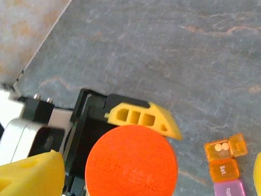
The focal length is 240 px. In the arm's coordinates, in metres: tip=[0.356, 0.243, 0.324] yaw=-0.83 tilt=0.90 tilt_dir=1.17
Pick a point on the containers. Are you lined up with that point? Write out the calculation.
Containers: at (227, 181)
Going straight down, the gripper lands at: (256, 158)
Error right in the image ≈ -0.040 m
Error up in the image ≈ -0.029 m
Image right, in the arm's axes = (cos(yaw), sin(yaw)) = (cos(-0.83), sin(-0.83)) = (0.675, -0.738)
Image up, in the arm's axes = (-sin(yaw), cos(yaw)) = (0.738, 0.675)
Move = error right × image right + error up × image up = -0.040 × (0.675, -0.738) + (-0.029) × (0.738, 0.675) = (-0.048, 0.010) m
Target = tip + move = (0.356, 0.243) + (-0.048, 0.010) = (0.308, 0.253) m
Length of the move = √((-0.048)² + 0.010²) = 0.049 m
Lined up (within 0.02 m)? 0.049 ≥ 0.02, so no
